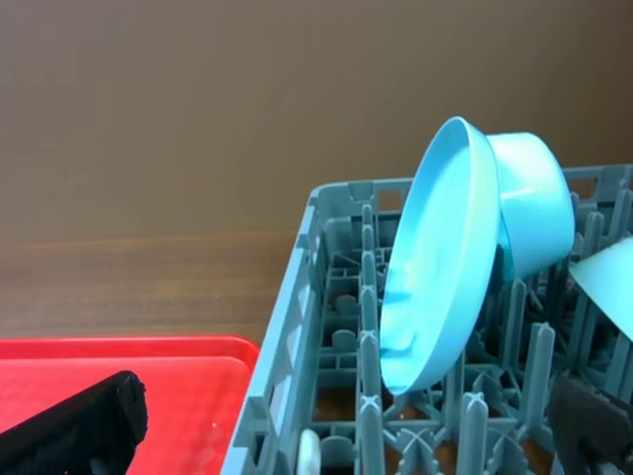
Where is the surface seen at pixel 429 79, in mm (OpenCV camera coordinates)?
(145, -202, 538)

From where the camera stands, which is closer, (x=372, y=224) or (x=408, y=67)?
(x=372, y=224)

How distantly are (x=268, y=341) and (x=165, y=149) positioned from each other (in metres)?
0.454

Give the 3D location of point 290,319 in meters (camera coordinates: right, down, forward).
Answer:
(-0.016, 0.055, 0.288)

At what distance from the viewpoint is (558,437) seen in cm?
8.8

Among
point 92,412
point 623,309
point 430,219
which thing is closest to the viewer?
point 92,412

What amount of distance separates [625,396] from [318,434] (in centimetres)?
20.4

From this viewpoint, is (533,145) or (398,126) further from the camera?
(398,126)

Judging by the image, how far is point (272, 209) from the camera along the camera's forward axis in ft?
2.103

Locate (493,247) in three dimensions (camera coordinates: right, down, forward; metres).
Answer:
(0.088, 0.005, 0.206)

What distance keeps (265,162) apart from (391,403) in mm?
396

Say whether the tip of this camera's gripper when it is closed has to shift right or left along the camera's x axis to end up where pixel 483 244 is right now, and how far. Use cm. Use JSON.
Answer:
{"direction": "right", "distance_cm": 7.4}

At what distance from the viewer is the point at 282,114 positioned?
0.581m

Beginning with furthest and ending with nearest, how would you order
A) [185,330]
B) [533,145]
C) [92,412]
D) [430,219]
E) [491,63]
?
[491,63] → [185,330] → [430,219] → [533,145] → [92,412]

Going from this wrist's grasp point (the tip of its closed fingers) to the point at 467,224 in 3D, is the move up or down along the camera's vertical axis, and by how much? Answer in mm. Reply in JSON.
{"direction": "up", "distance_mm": 41}

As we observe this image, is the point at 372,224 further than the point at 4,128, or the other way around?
the point at 4,128

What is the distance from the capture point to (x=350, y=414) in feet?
1.053

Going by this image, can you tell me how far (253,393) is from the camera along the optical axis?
0.217m

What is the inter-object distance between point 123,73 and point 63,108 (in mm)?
107

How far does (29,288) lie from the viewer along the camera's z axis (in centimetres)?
57.8

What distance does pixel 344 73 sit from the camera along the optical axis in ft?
1.800

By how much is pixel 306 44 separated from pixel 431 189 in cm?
30.2

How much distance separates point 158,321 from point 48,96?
14.86 inches

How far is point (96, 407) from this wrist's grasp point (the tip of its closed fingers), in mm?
49

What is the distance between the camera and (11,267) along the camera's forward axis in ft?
2.122

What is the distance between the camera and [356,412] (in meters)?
0.303

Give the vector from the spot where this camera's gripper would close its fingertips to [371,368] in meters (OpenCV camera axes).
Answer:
(0.028, 0.047, 0.171)
